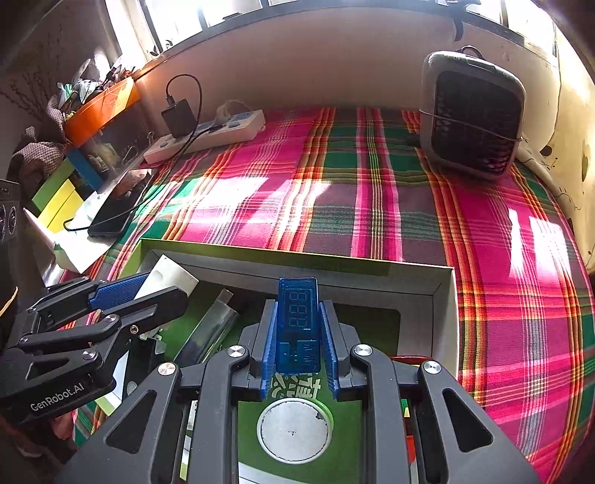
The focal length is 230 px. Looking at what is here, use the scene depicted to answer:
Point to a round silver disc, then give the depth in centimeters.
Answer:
(294, 429), 7.9 centimeters

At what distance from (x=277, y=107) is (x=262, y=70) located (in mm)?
84

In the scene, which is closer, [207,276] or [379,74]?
[207,276]

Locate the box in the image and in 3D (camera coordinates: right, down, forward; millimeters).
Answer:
(297, 261), at (1, 7, 136)

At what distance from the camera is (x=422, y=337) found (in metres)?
0.118

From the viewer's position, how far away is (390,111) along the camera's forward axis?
31.2cm

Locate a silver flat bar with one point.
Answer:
(212, 328)

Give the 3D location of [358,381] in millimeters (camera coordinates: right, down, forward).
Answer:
(21, 45, 67)

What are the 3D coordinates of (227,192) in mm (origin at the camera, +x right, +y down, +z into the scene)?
(-77, -65, 245)

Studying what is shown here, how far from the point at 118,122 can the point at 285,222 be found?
0.539m

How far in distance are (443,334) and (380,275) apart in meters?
0.051

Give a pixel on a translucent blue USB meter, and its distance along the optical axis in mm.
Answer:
[298, 323], 114 mm

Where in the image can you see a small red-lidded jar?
[407, 359]

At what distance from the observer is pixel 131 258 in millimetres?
165

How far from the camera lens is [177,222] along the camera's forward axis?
0.232 metres

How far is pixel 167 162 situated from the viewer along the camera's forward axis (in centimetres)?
35.2

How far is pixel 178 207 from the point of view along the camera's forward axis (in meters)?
0.248

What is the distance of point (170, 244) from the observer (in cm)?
16.6

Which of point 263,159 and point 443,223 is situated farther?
point 263,159

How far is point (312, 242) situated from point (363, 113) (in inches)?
10.87

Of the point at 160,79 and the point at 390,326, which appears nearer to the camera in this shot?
the point at 390,326

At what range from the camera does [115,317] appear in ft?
0.270
